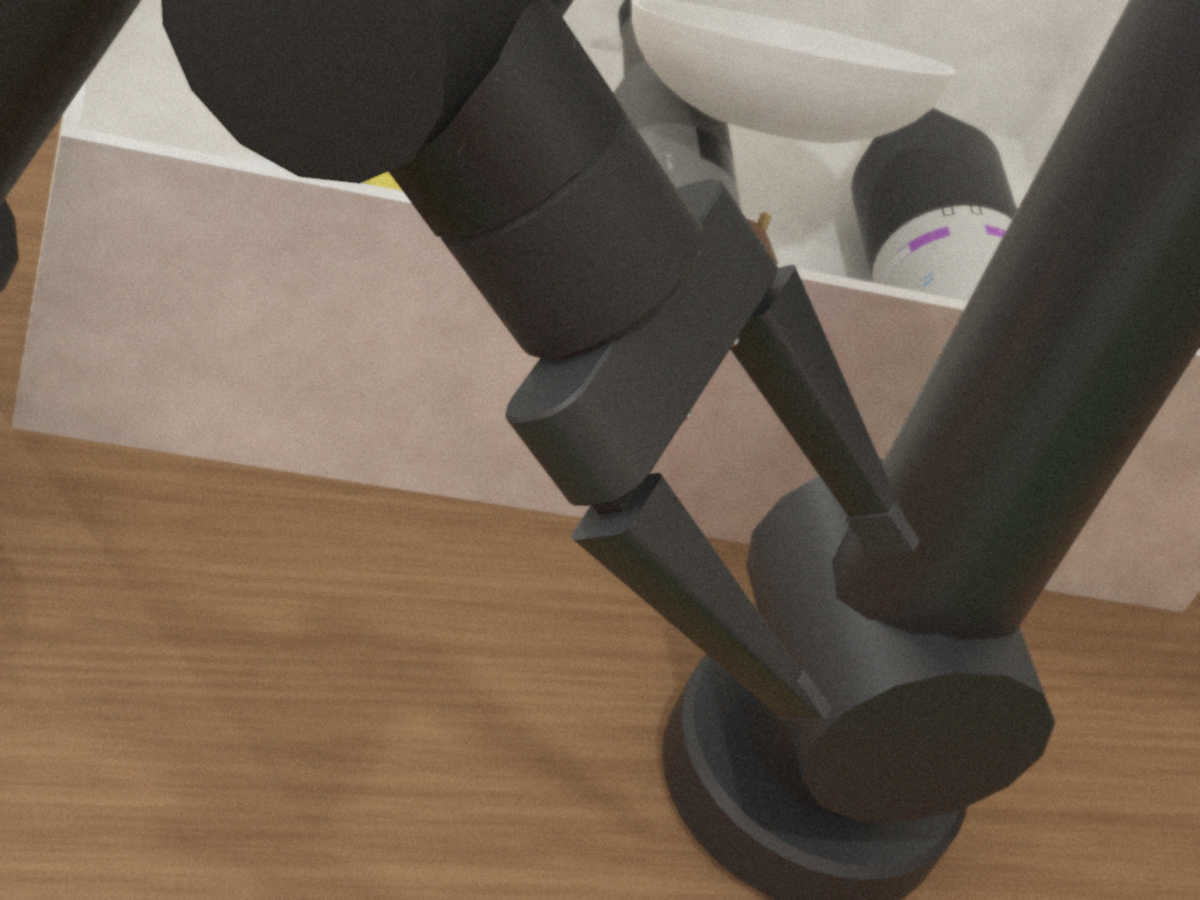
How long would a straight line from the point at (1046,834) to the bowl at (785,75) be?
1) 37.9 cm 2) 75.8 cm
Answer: 1
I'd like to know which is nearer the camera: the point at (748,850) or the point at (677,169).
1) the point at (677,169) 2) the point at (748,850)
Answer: 2
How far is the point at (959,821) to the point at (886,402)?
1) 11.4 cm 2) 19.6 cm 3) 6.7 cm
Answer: 2
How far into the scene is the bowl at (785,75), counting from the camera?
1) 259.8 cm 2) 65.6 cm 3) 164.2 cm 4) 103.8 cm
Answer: 4
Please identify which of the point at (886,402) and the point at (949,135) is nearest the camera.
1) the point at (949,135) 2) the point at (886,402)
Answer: 2
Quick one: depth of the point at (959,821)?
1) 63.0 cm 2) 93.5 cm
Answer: 2
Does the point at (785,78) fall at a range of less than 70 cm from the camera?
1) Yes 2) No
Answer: 2
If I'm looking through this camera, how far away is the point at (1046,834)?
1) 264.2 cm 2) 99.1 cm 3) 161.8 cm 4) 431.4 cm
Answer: 2
